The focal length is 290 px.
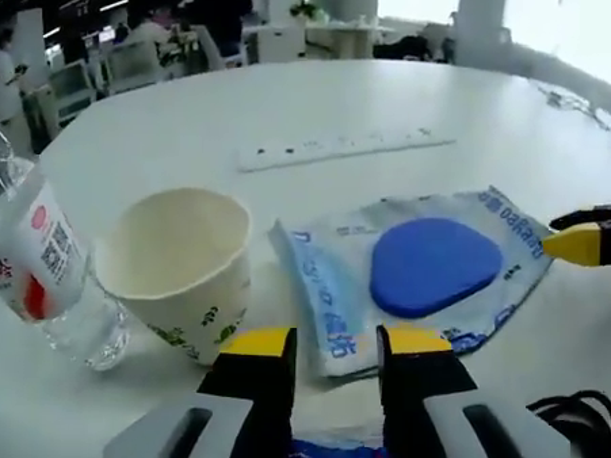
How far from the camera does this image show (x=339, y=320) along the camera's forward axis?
0.157 meters

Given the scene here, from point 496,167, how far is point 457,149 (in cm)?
5.9

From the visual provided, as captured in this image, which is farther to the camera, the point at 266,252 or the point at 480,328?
the point at 266,252

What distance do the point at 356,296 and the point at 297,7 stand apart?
3.545 meters

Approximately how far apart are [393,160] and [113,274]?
0.954 ft

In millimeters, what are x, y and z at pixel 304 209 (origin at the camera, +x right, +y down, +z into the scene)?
(-1, -17, 248)

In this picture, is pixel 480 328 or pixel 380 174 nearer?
pixel 480 328

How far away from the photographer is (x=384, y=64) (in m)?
0.737

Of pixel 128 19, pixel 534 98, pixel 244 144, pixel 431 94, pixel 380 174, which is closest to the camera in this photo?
pixel 380 174

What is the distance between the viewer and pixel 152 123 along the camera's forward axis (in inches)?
16.76

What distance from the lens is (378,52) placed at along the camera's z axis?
2.127 metres

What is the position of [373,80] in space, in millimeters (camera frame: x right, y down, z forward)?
(150, -333, 574)

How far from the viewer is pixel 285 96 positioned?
1.578 ft

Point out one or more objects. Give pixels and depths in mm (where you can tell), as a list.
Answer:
- white table [191,115]: 436 mm
- black cable [571,422]
- paper cup [180,286]
- tilted water bottle [29,259]
- white power strip [339,142]: 339 mm
- clear printed plastic bag [320,279]

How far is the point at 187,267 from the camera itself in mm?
150

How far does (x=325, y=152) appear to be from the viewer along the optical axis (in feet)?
1.054

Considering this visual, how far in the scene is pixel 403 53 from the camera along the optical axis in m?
1.980

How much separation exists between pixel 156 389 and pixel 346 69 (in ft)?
2.447
